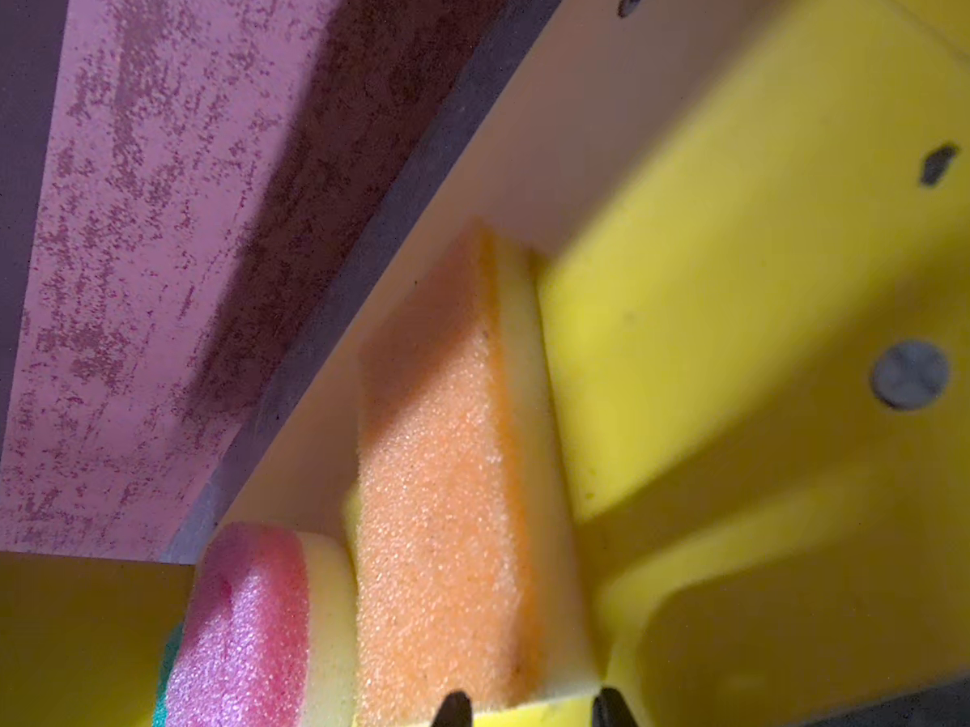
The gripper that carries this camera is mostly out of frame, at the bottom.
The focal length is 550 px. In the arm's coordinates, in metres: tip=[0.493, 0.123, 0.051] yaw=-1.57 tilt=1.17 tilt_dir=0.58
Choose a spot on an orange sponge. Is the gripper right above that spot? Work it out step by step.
Orange sponge: pixel (464, 548)
Going straight down, the gripper lands at: (622, 717)
Error right in the picture ≈ -0.022 m
Error up in the picture ≈ 0.032 m
Picture right, in the arm's axes = (cos(yaw), sin(yaw)) = (cos(-1.57), sin(-1.57)) = (0.001, -1.000)
Picture up, in the arm's axes = (-sin(yaw), cos(yaw)) = (1.000, 0.001)
Move = error right * picture right + error up * picture up = -0.022 * (0.001, -1.000) + 0.032 * (1.000, 0.001) = (0.032, 0.022) m
Target = tip + move = (0.493, 0.123) + (0.032, 0.022) = (0.525, 0.145) m
Distance to move = sqrt(0.032^2 + 0.022^2) = 0.039 m
Lined up (within 0.02 m)? 0.039 >= 0.02, so no
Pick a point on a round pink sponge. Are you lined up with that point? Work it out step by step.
Round pink sponge: pixel (259, 694)
Going straight down, the gripper lands at: (622, 717)
Error right in the picture ≈ -0.113 m
Error up in the picture ≈ 0.002 m
Picture right, in the arm's axes = (cos(yaw), sin(yaw)) = (cos(-1.57), sin(-1.57)) = (0.001, -1.000)
Picture up, in the arm's axes = (-sin(yaw), cos(yaw)) = (1.000, 0.001)
Move = error right * picture right + error up * picture up = -0.113 * (0.001, -1.000) + 0.002 * (1.000, 0.001) = (0.002, 0.113) m
Target = tip + move = (0.493, 0.123) + (0.002, 0.113) = (0.495, 0.236) m
Distance to move = sqrt(0.002^2 + 0.113^2) = 0.113 m
Lined up (within 0.02 m)? 0.113 >= 0.02, so no
